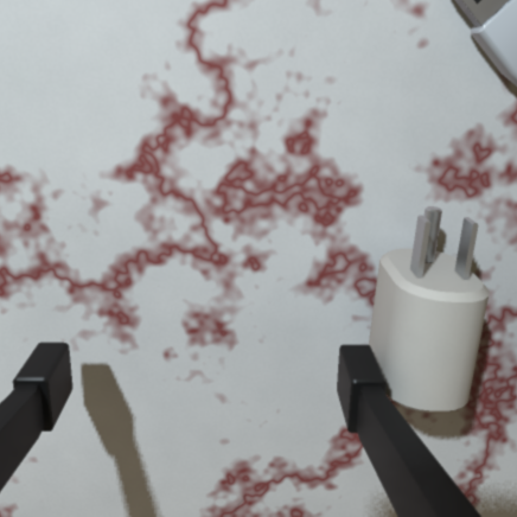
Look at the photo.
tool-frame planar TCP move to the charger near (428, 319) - Right: 0.059 metres; up: 0.023 metres
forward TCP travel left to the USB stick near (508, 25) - 0.014 metres
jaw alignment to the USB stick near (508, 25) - Right: 0.082 metres; up: 0.095 metres
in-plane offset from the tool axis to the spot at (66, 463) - Left: 0.051 metres; down: 0.049 metres
